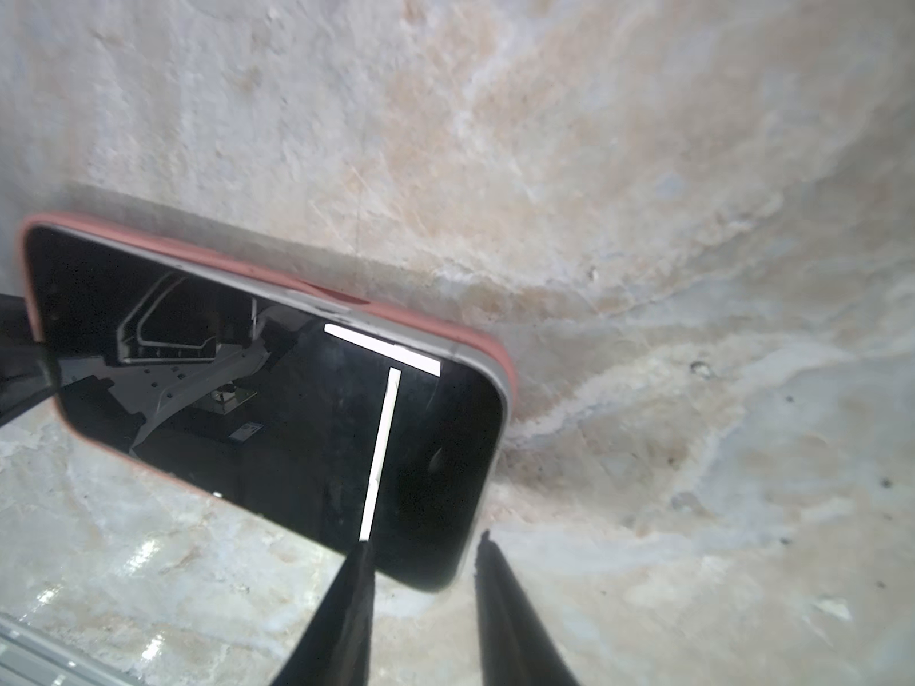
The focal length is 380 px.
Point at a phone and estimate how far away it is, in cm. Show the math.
Position in the image: (325, 406)
Edges: (31, 324), (489, 473)
Apparent size = sqrt((489 - 31)^2 + (473 - 324)^2) = 482 px
True size: about 14.9 cm
Depth = focal length * true size / apparent size = 380 * 14.9 / 482 = 11.7 cm
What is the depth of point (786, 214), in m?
0.079
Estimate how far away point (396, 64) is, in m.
0.087
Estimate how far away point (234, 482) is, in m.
0.128
